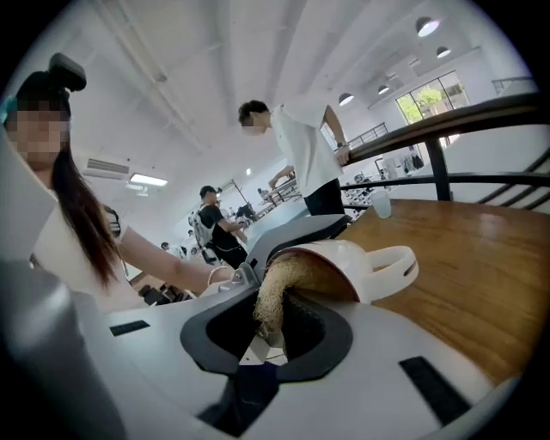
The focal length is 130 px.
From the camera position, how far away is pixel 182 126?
82.11 inches

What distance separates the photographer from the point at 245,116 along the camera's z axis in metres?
0.793

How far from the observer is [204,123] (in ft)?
7.876

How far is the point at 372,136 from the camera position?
11.998ft

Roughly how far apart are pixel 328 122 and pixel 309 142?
0.170 metres

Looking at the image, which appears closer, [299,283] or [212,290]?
[299,283]

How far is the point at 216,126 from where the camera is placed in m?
2.757

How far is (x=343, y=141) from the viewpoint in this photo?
0.642 m

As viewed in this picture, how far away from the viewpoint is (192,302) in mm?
64

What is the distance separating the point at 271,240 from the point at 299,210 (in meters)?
1.163

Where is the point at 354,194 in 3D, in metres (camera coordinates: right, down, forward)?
(2.623, -0.866, 3.727)

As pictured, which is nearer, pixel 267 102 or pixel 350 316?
pixel 350 316

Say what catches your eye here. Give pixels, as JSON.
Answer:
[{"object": "cup", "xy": [362, 263]}]

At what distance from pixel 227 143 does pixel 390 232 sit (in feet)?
13.823

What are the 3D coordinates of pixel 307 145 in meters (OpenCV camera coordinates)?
(0.218, -0.479, 0.737)

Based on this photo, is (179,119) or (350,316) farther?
(179,119)

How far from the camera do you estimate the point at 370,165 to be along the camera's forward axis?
13.951ft

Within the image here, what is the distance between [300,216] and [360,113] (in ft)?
17.821
